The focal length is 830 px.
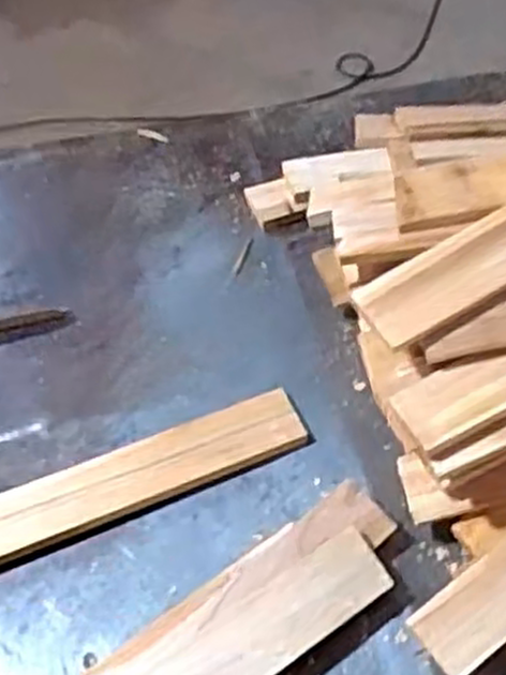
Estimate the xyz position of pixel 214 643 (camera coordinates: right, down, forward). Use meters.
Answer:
(-0.034, 0.258, 0.680)

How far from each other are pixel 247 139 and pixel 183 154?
8.6 cm

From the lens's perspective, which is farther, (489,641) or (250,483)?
(250,483)

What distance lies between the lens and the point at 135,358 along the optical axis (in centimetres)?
96.4

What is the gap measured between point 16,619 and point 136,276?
0.434 m

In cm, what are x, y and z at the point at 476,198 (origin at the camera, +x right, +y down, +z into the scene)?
(21.0, -12.8, 79.3)

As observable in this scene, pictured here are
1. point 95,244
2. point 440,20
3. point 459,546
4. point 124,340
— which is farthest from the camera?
point 440,20

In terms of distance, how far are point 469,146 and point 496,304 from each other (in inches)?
13.96

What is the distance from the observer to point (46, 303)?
1008 mm

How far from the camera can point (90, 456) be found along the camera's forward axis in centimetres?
85.0

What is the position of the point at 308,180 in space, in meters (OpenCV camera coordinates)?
(0.071, -0.188, 1.070)

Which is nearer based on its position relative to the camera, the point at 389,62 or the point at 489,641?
the point at 489,641

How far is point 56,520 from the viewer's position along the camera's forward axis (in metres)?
0.812

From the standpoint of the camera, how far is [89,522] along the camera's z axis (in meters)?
0.799

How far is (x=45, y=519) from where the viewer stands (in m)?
0.813

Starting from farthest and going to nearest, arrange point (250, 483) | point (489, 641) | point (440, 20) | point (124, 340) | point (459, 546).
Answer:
point (440, 20) > point (124, 340) > point (250, 483) > point (459, 546) > point (489, 641)

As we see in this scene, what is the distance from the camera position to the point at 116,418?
35.44 inches

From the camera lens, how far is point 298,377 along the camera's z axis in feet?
2.967

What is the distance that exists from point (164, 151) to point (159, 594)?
0.628 meters

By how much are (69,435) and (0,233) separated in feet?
1.148

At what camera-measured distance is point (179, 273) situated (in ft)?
3.499

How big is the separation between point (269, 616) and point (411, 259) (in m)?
0.341
